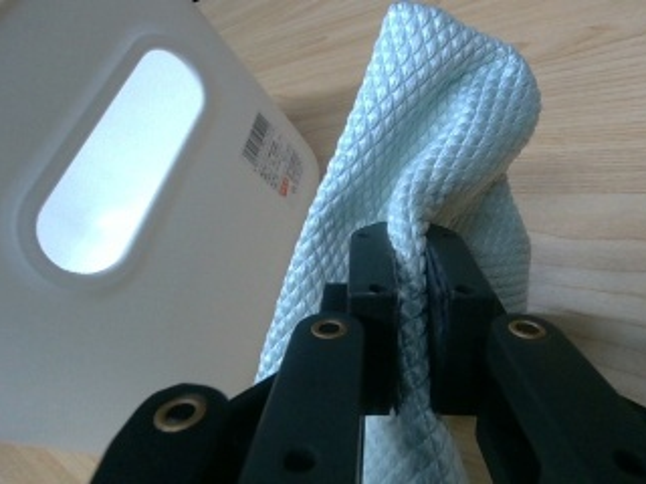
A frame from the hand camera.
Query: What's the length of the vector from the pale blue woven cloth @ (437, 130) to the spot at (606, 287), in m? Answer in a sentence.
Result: The direct distance between the pale blue woven cloth @ (437, 130) and the spot at (606, 287) works out to 0.09 m.
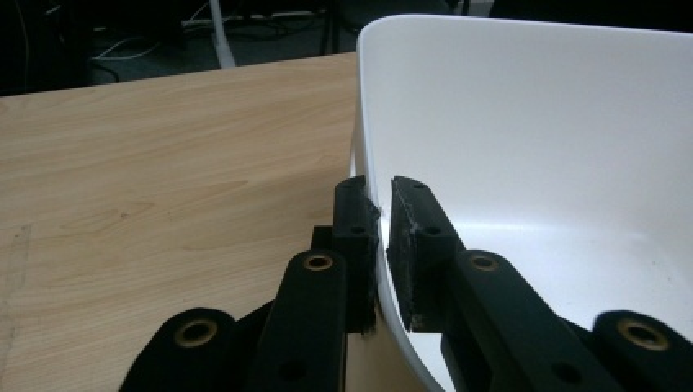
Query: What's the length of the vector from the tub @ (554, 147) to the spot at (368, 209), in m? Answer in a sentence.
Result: The direct distance between the tub @ (554, 147) and the spot at (368, 209) works out to 0.21 m.
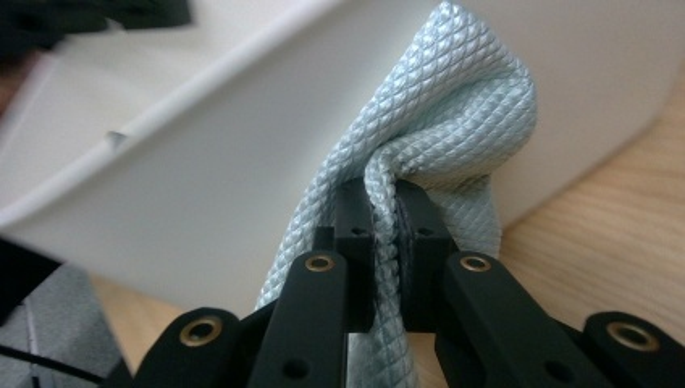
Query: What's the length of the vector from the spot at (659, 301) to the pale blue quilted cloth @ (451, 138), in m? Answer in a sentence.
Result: The direct distance between the spot at (659, 301) and the pale blue quilted cloth @ (451, 138) works out to 0.12 m.
